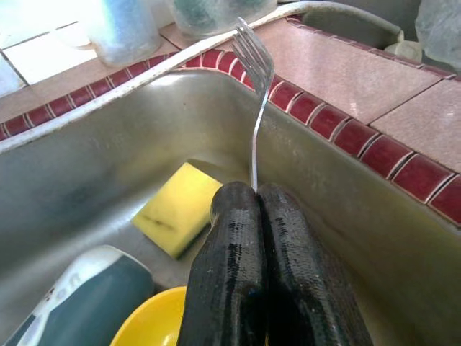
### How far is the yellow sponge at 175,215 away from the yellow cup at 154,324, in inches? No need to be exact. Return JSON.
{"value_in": 4}

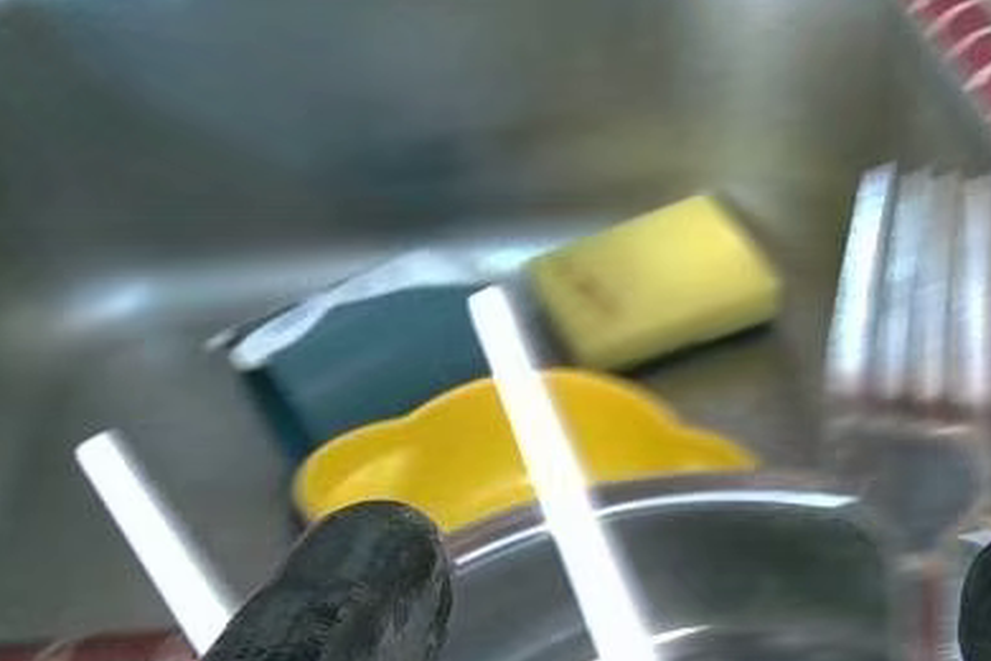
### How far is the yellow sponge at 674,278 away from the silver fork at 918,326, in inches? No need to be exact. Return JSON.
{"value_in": 12}

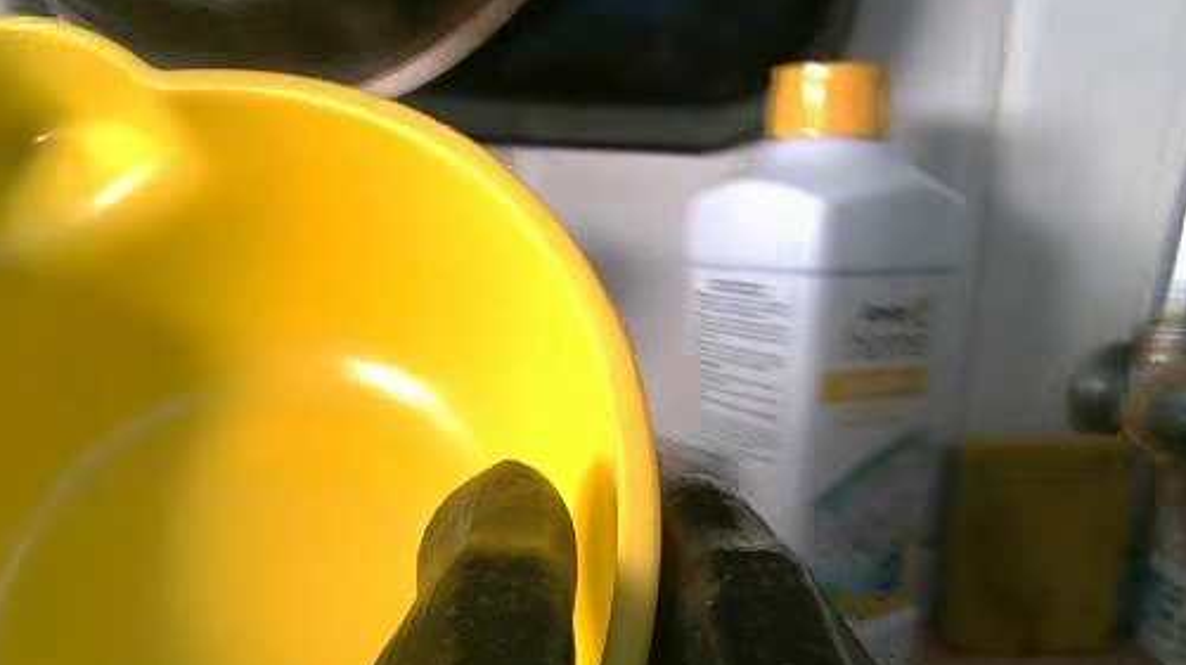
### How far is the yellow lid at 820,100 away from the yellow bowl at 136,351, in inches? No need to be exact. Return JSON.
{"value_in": 10}

